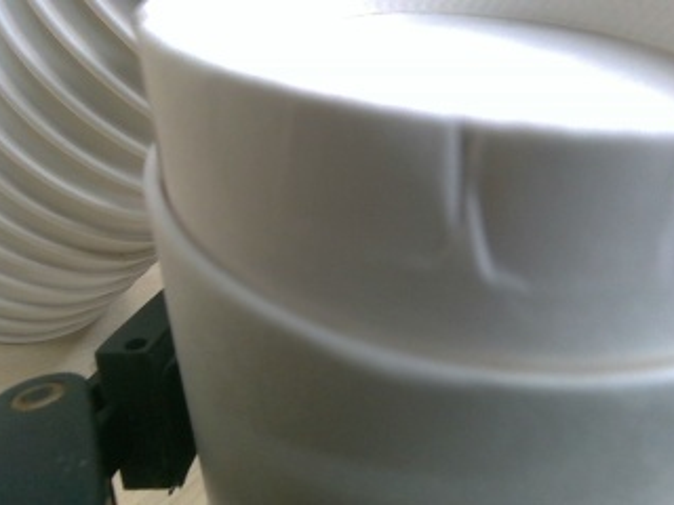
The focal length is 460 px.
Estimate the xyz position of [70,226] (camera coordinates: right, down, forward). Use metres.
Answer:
(-0.083, -0.008, 0.150)

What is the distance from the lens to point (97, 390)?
7.4 cm

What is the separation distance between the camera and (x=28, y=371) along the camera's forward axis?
0.625 ft

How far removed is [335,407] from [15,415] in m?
0.045

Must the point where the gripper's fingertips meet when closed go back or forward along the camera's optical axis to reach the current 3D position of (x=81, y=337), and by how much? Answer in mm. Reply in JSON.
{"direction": "forward", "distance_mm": 100}

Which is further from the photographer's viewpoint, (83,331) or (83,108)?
(83,331)

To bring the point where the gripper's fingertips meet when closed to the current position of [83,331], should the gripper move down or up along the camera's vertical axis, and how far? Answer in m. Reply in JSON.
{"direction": "down", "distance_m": 0.028}

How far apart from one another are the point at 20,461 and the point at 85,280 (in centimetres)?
13.5

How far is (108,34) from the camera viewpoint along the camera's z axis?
116 mm

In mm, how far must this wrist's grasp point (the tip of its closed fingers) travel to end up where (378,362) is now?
65

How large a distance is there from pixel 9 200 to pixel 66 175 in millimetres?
22

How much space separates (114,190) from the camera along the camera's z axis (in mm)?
143

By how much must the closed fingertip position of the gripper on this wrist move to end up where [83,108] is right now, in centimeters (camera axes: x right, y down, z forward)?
(-8.5, -4.5, 1.2)

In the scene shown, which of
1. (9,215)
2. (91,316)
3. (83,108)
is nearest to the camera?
(83,108)

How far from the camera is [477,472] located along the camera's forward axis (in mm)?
51

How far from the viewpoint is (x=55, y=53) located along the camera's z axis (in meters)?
0.119

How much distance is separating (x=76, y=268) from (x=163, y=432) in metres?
0.118

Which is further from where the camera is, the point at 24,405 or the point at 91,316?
the point at 91,316

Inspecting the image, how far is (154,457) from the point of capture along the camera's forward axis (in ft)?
0.245

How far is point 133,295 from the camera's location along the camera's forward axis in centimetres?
24.2

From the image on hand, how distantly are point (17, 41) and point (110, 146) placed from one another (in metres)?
0.031

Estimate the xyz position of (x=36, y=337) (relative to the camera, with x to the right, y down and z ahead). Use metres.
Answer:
(-0.122, 0.035, 0.196)

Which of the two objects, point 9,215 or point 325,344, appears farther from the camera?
point 9,215

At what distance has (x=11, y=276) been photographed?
165mm

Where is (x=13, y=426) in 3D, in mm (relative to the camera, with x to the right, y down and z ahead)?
(-42, 23, 63)

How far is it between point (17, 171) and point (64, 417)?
101 mm

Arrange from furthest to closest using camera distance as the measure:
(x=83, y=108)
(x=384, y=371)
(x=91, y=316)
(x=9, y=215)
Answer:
(x=91, y=316), (x=9, y=215), (x=83, y=108), (x=384, y=371)
